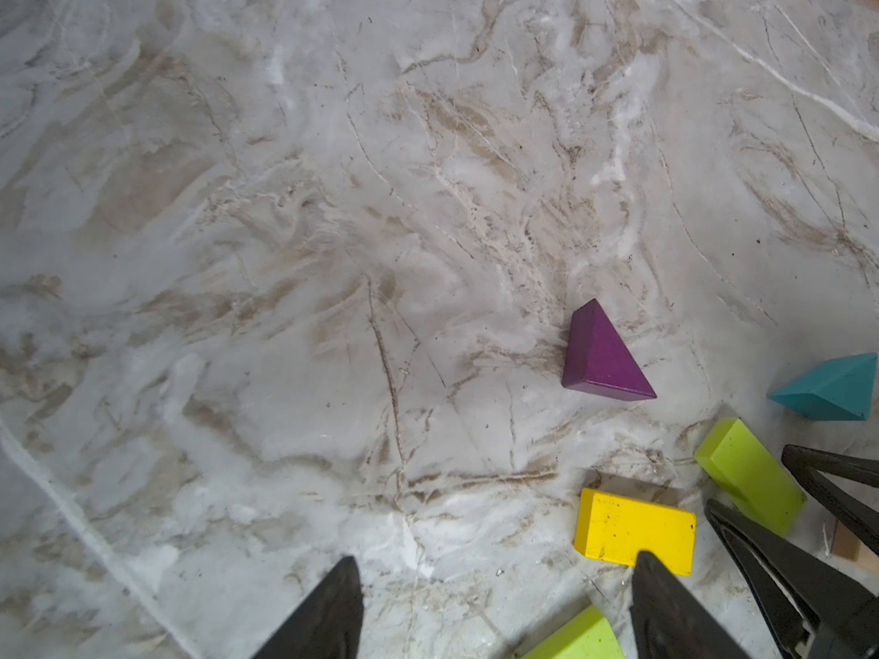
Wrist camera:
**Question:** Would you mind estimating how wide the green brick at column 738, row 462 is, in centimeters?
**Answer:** About 3.2 centimeters

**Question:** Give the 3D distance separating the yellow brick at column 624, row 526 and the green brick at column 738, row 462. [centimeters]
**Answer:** About 7.7 centimeters

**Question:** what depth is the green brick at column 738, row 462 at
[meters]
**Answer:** About 0.215 meters

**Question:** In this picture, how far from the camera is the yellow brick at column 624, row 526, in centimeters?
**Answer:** About 19.6 centimeters

